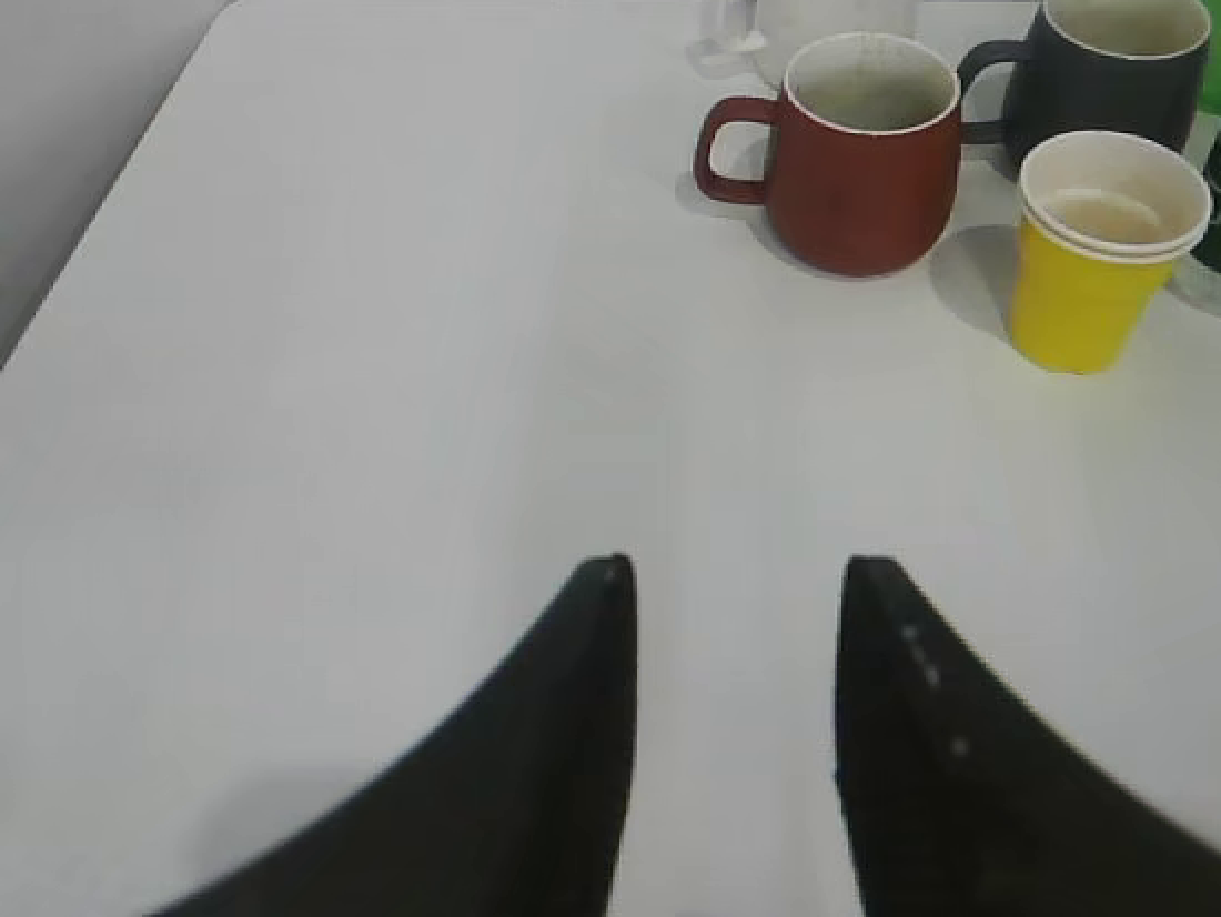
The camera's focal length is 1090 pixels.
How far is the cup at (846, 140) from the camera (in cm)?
49.0
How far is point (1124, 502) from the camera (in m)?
0.42
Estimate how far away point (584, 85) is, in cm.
61.4
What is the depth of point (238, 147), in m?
0.57
